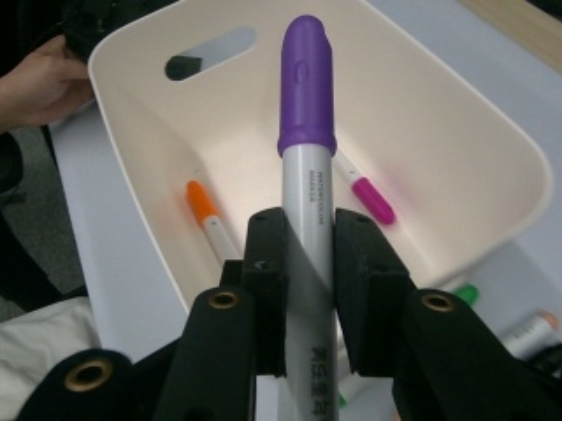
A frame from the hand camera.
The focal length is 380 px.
Which of these two is further from the camera: the spot at pixel (538, 172), the spot at pixel (157, 139)? Reply in plain English.

My answer is the spot at pixel (157, 139).

what depth is the orange-capped marker at (206, 214) at
Give it in mm. Reply in plain English.

I'd estimate 331 mm.

Estimate the distance between the camera and the spot at pixel (489, 48). Give it in mm. Reply in plain English.

Roughly 424 mm.

Is the spot at pixel (74, 185) in front of the spot at pixel (11, 216), as seen from the camera? Return a boolean.

true

How far is the spot at pixel (555, 35) from where the picture was taken, in mm? Reply in plain English.

The camera is 428 mm from the spot at pixel (555, 35).

Calculate the distance from the spot at pixel (490, 283) to the orange-capped marker at (206, 214). Give it in mm. Reply in plain English.

About 236 mm apart.

